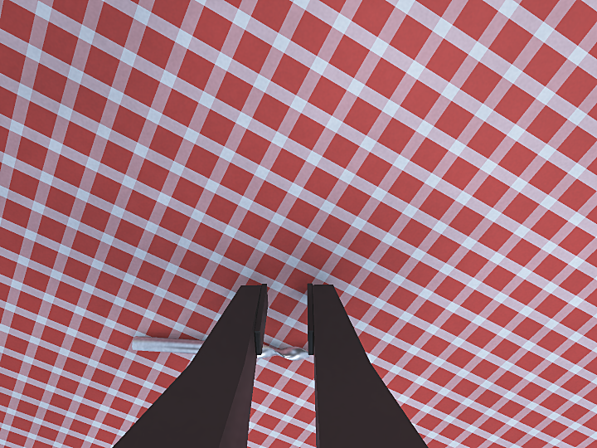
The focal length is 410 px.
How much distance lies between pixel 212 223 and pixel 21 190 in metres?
0.05

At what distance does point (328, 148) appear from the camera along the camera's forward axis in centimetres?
10.3

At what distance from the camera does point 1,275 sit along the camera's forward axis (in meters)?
0.12

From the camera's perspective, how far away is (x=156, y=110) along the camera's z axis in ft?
0.33

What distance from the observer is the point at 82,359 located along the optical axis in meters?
0.14

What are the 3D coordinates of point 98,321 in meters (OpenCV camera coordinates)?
(-0.064, 0.031, 0.131)

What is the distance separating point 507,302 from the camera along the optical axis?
0.12m

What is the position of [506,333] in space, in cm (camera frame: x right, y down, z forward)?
(6.5, 3.4, 12.7)

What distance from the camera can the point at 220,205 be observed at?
0.11 meters

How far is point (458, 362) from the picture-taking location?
133 millimetres

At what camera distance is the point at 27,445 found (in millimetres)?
160

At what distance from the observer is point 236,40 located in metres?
0.09

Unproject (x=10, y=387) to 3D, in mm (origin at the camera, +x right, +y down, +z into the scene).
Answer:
(-103, 58, 146)
